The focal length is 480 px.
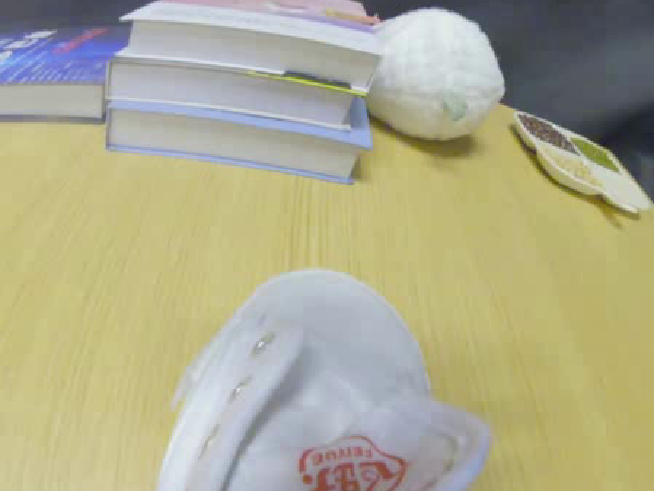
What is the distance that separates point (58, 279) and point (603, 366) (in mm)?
320

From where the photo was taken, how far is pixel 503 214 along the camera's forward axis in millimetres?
365

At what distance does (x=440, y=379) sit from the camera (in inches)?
8.62

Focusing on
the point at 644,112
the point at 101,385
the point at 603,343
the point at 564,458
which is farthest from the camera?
the point at 644,112

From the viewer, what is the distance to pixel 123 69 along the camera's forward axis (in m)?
0.273

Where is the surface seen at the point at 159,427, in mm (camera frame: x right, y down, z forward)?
(-67, 75, 164)

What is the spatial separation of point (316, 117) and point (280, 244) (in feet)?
0.354

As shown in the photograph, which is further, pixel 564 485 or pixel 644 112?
pixel 644 112

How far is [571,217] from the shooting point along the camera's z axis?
402mm

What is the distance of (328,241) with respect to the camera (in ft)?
0.922

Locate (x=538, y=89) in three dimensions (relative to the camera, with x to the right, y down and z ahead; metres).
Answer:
(0.309, -0.297, 0.664)

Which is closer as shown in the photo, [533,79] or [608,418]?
[608,418]

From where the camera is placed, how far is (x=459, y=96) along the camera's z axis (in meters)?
0.360

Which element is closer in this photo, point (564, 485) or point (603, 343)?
point (564, 485)

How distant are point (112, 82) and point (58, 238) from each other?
5.00 inches

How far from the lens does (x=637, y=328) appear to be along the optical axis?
11.90 inches

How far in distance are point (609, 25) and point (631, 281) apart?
1.698 ft

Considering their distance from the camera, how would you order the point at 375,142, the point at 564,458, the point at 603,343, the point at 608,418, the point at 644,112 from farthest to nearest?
the point at 644,112 → the point at 375,142 → the point at 603,343 → the point at 608,418 → the point at 564,458

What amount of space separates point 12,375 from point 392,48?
1.140 ft

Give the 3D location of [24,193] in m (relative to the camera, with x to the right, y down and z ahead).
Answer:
(-0.186, -0.049, 0.251)

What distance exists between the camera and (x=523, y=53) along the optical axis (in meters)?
0.632

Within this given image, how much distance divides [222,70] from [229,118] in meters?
0.037

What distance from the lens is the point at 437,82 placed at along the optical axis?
353 mm
